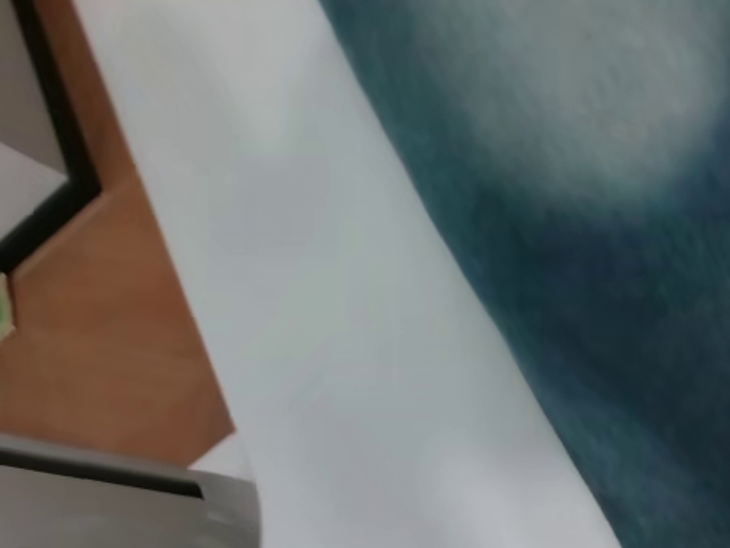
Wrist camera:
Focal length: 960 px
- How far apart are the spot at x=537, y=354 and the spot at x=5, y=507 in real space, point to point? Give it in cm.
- They're about 39.8cm apart.
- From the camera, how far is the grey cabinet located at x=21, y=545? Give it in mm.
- About 546mm from the camera.
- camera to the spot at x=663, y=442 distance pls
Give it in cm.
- 25.1cm.
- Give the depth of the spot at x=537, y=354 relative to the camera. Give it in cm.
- Roughly 27.6cm from the viewpoint.
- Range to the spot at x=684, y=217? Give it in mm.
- Its depth is about 265mm.
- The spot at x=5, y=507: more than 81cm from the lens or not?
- no
